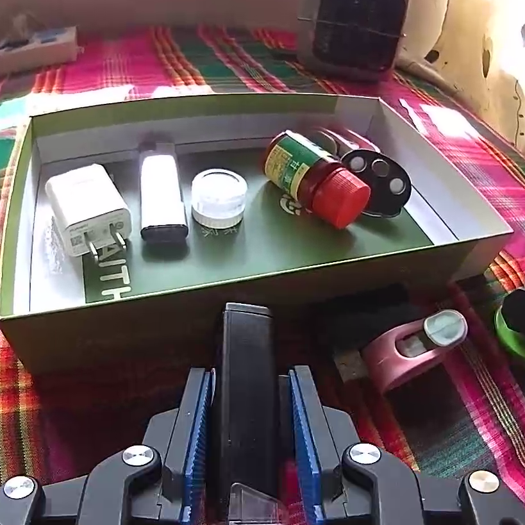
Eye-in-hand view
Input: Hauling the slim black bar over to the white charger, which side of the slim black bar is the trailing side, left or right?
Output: Right.
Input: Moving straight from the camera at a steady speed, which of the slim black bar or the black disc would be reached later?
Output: The black disc.
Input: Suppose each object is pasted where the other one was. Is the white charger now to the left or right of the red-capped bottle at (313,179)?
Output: Right.
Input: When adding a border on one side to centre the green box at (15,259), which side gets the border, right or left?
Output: Left.
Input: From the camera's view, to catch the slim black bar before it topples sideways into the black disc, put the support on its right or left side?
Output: Right.
